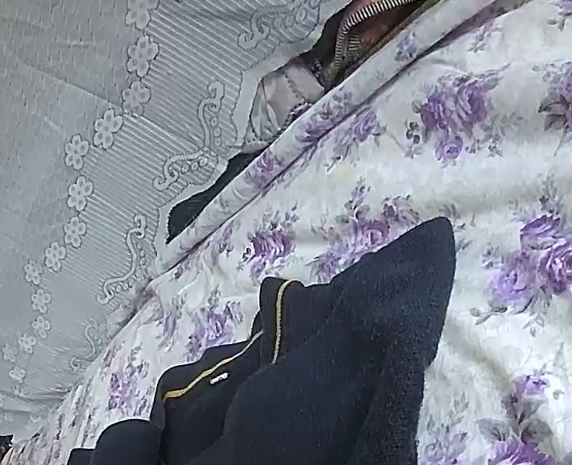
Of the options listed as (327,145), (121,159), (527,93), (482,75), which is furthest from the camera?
(121,159)

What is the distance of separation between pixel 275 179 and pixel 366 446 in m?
0.25

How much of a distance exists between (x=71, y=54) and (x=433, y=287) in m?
0.54

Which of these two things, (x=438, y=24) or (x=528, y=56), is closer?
(x=528, y=56)

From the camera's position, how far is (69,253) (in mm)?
693

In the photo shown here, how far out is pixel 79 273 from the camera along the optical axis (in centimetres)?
71.1

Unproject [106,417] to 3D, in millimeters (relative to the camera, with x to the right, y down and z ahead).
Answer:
(-184, 177, 451)

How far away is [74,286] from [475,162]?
26.34 inches

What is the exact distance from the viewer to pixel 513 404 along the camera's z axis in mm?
119

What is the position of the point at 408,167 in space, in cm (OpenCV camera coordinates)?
(6.0, -3.4, 24.2)

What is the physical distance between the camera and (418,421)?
0.13 meters

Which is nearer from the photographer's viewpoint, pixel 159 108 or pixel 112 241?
pixel 159 108

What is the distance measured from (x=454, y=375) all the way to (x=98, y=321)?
713mm

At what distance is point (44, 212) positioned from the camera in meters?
0.66

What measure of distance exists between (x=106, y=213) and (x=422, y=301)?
0.57m

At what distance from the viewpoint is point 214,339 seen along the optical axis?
1.173ft

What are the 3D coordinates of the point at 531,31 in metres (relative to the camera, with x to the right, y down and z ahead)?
(0.110, -0.101, 0.200)

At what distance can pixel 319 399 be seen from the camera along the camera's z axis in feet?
0.55

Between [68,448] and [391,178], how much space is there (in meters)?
0.50

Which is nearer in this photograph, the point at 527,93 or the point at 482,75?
the point at 527,93

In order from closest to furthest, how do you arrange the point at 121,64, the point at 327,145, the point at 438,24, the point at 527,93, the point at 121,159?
the point at 527,93 → the point at 438,24 → the point at 327,145 → the point at 121,64 → the point at 121,159

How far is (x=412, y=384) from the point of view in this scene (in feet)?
0.47

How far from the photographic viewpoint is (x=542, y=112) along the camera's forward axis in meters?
0.17
